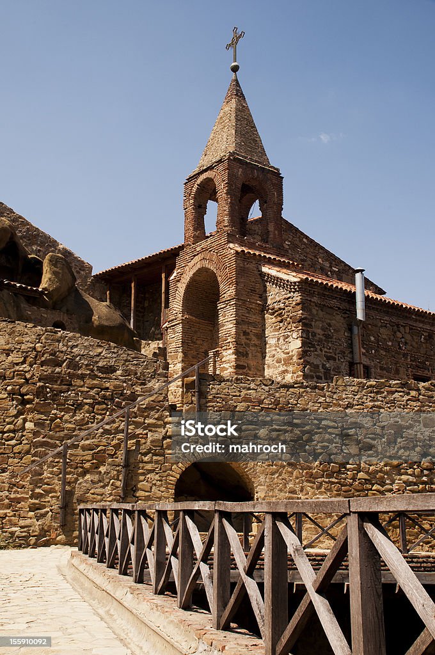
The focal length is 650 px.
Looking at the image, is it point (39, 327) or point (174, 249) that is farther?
point (174, 249)

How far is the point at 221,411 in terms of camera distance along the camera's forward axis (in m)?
12.8

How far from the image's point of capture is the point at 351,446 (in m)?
13.4

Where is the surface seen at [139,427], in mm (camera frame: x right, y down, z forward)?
(-1471, 1880, 12125)

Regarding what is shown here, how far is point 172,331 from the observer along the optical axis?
20.7 meters

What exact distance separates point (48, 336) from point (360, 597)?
32.9ft

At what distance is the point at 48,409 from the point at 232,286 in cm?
816

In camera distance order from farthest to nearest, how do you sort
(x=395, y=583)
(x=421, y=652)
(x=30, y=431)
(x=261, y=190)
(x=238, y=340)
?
(x=261, y=190) → (x=238, y=340) → (x=30, y=431) → (x=395, y=583) → (x=421, y=652)

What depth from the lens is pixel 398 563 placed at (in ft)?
7.74

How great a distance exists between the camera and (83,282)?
26.8 m

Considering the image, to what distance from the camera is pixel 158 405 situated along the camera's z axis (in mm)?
12398

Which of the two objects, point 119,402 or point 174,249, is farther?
point 174,249

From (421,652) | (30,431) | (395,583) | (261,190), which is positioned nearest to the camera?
(421,652)

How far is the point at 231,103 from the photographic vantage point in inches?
891

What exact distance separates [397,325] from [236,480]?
8.48 meters

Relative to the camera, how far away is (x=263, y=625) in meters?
3.33

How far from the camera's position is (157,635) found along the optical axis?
419cm

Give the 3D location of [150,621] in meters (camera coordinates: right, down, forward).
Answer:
(-0.47, 2.05, 4.51)

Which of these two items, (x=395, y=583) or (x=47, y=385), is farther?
(x=47, y=385)

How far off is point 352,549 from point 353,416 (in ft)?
36.8

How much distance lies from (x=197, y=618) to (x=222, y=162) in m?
18.0

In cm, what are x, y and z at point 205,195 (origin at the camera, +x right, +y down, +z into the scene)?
(-42, -443, 2167)

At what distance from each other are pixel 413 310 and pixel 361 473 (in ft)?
26.1
